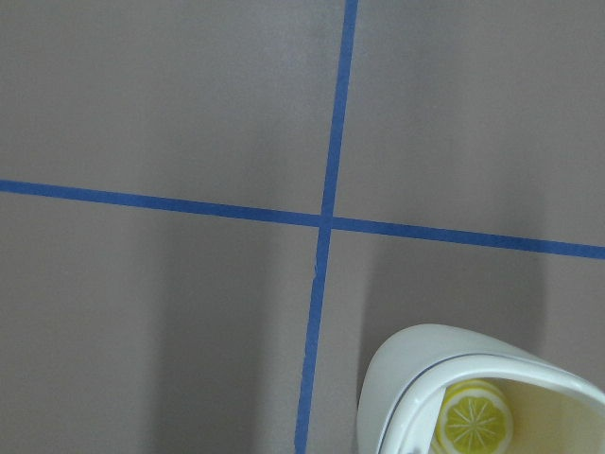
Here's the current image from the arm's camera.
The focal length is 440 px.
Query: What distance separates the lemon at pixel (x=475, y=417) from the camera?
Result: 33.5 cm.
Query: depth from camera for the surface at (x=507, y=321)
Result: 35.3 cm.
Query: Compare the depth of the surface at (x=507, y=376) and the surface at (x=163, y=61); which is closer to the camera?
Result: The surface at (x=507, y=376).
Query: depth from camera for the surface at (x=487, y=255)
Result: 35.5 cm.
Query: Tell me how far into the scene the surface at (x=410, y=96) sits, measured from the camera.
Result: 36.1 cm.
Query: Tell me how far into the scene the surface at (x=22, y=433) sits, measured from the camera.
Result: 35.8 cm.
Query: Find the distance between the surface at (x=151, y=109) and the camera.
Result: 36.6 cm.
